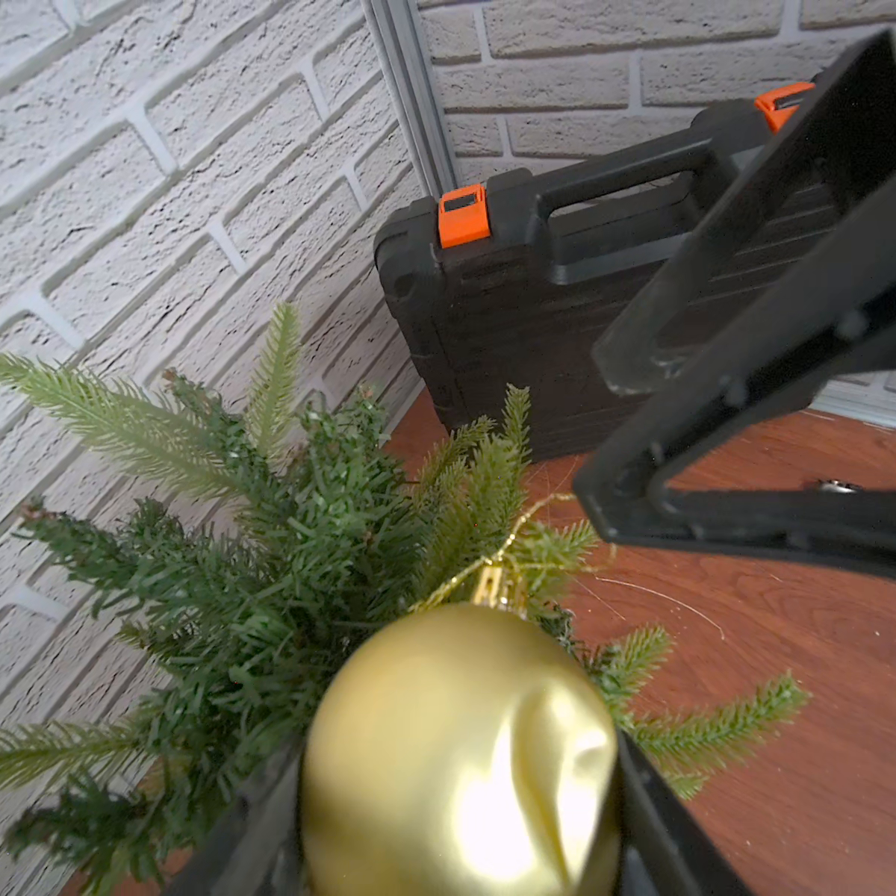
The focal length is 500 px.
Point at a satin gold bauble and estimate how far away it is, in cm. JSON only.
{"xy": [461, 751], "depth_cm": 7.1}
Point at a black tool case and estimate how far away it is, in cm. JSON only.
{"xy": [505, 303], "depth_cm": 42.5}
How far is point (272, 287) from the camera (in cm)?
50.2
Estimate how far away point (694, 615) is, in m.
0.447
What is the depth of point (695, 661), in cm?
42.9
